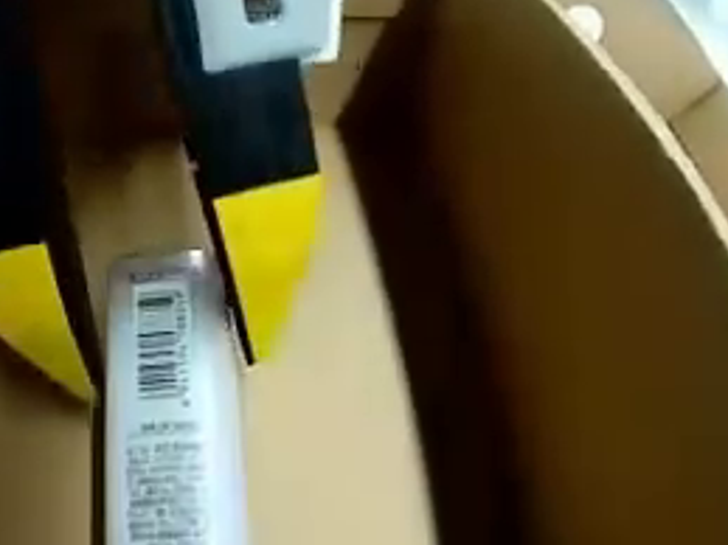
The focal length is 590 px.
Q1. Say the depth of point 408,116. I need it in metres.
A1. I'd estimate 0.199 metres.

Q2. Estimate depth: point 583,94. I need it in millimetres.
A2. 116 millimetres or so.

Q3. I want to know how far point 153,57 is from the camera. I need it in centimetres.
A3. The depth is 17.3 centimetres.

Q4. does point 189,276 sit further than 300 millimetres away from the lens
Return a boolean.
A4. false

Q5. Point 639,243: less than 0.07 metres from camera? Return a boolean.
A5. false

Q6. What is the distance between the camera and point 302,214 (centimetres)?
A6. 10.7 centimetres or so.

